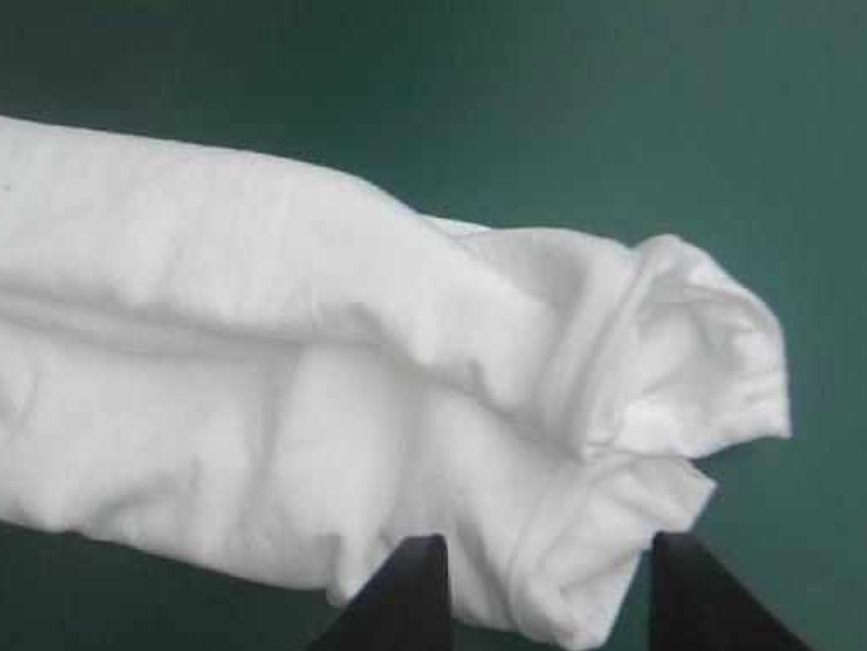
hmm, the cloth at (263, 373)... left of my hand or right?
Left, I think.
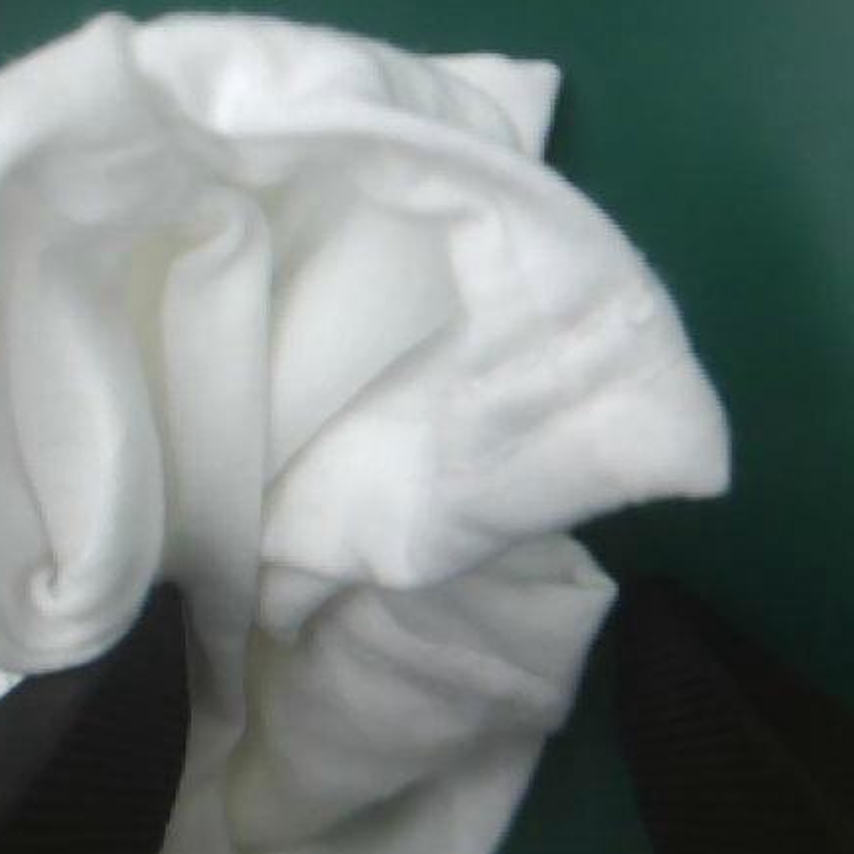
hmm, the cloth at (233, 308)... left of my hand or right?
Left, I think.
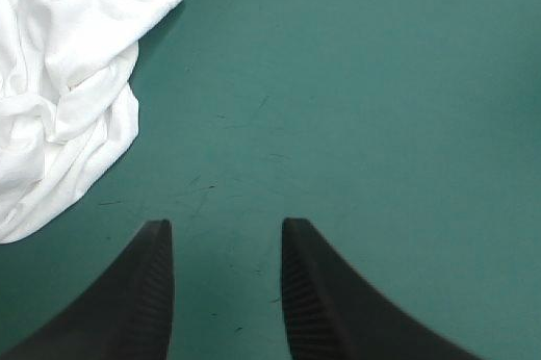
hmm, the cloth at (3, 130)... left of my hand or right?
Left, I think.
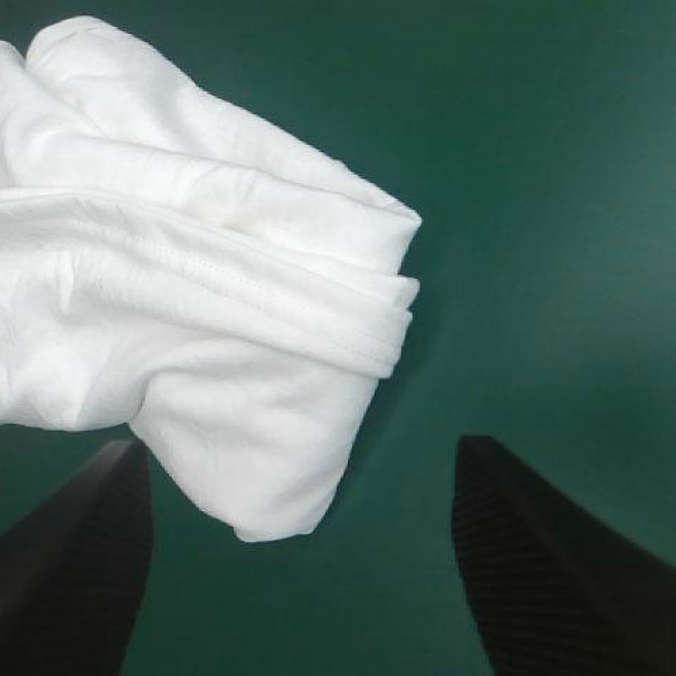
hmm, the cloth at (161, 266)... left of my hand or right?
Left, I think.
